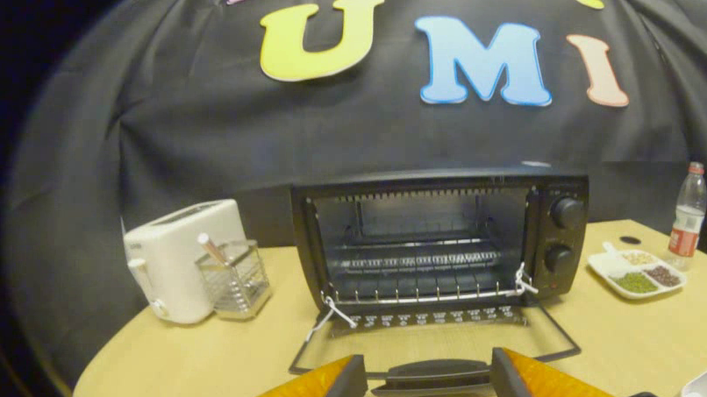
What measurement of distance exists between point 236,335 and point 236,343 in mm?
23

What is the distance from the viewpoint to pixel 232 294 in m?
0.382

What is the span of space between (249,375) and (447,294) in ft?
0.947

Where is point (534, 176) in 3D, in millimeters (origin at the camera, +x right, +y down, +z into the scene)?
(199, -33, 266)

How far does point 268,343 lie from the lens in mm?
321

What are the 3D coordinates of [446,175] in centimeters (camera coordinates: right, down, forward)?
(9.8, -2.9, 28.6)

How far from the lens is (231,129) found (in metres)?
0.681

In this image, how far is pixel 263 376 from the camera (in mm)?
257

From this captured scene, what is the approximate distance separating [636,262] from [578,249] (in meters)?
0.214

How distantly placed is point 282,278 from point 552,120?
791mm

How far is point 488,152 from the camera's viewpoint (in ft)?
2.064

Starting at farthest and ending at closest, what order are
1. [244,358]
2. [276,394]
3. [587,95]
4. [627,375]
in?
[587,95] → [244,358] → [627,375] → [276,394]

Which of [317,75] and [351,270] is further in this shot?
[317,75]

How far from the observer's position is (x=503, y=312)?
303mm

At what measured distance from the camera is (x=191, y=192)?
717mm

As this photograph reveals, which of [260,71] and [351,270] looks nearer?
[351,270]

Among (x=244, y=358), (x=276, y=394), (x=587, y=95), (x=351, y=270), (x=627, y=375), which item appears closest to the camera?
(x=276, y=394)

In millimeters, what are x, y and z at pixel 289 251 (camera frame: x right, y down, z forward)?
(-161, 144, 672)

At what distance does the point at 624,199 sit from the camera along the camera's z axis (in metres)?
0.544

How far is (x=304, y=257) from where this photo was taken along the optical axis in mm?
346

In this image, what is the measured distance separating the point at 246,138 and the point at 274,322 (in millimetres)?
515

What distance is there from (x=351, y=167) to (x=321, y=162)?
75mm

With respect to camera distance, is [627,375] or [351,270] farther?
[351,270]
